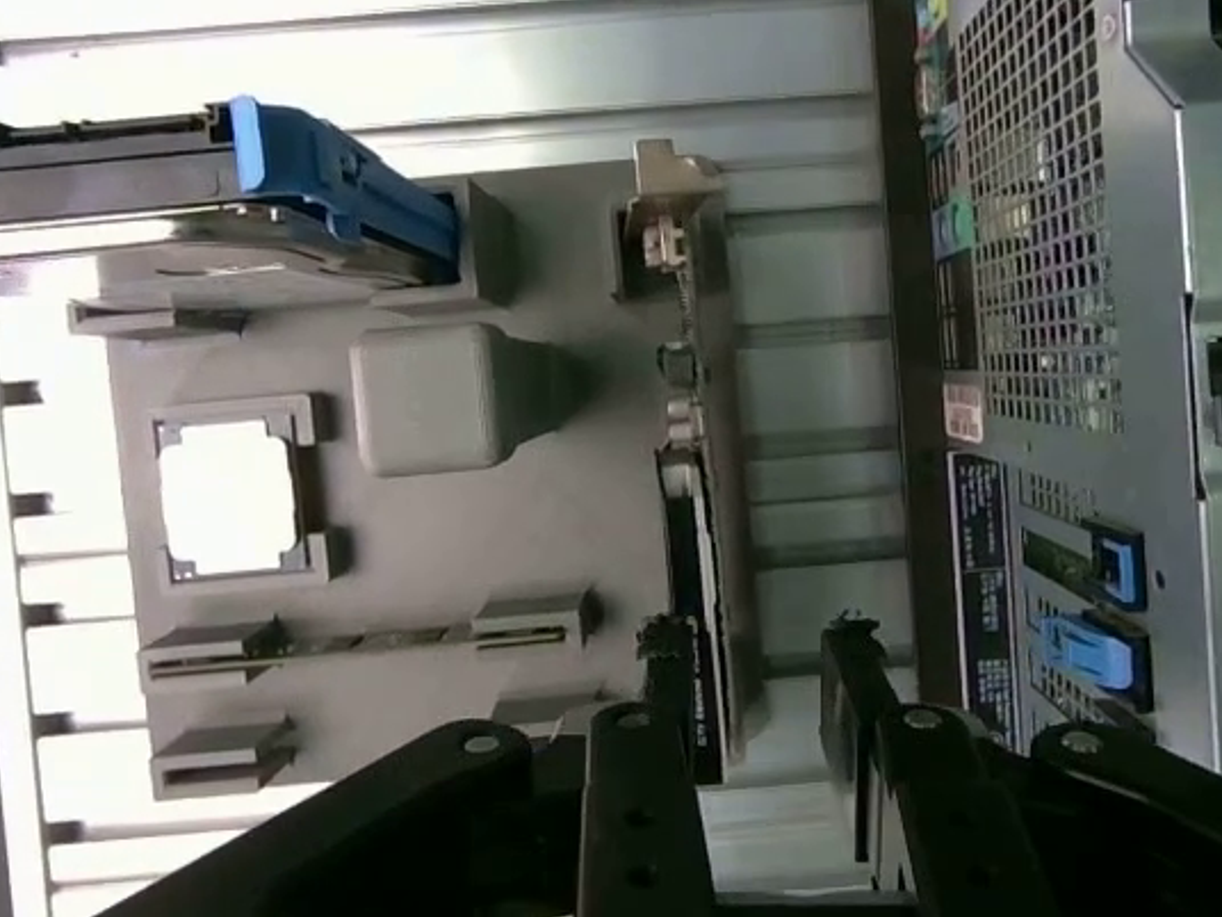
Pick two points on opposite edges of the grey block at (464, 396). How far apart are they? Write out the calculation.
Real span ≈ 2.8 cm
Edges: (458, 324), (470, 468)
Apparent span = √((470 − 458)² + (468 − 324)²) = 144 px
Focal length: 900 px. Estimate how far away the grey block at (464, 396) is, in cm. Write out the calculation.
Depth = focal length × real span / apparent span = 900 × 2.8 / 144 = 17.5 cm
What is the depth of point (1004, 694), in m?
0.308
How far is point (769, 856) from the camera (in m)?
0.324
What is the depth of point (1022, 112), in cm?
21.9
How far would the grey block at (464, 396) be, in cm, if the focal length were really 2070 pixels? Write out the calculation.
Depth = focal length × real span / apparent span = 2070 × 2.8 / 144 = 40.2 cm
